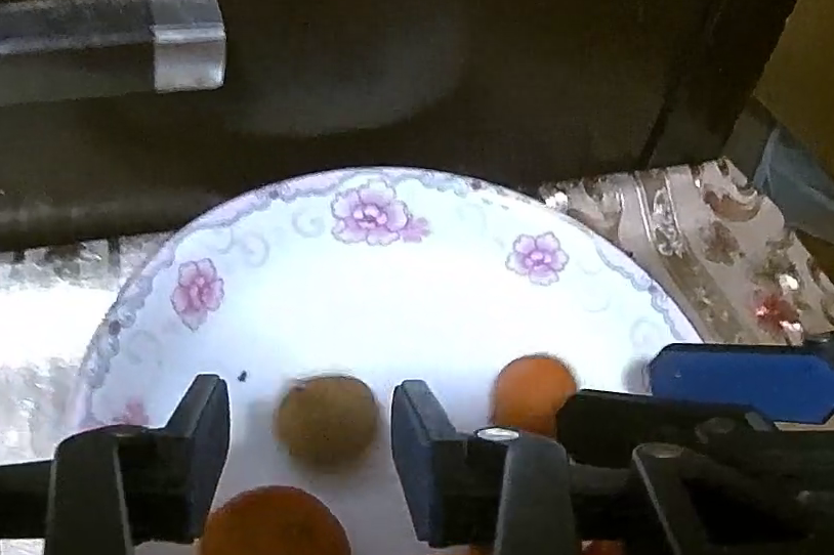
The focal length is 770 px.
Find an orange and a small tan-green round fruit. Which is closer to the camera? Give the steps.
Orange: pixel (274, 549), depth ≈ 15.9 cm
Small tan-green round fruit: pixel (325, 425), depth ≈ 19.4 cm
Compare the depths: 15.9 < 19.4
Closer: orange
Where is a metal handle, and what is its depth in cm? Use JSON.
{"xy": [46, 50], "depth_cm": 17.5}
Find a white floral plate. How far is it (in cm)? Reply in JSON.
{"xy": [387, 276], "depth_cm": 24.3}
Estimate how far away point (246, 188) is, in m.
0.252
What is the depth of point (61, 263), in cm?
23.8
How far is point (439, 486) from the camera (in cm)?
10.3
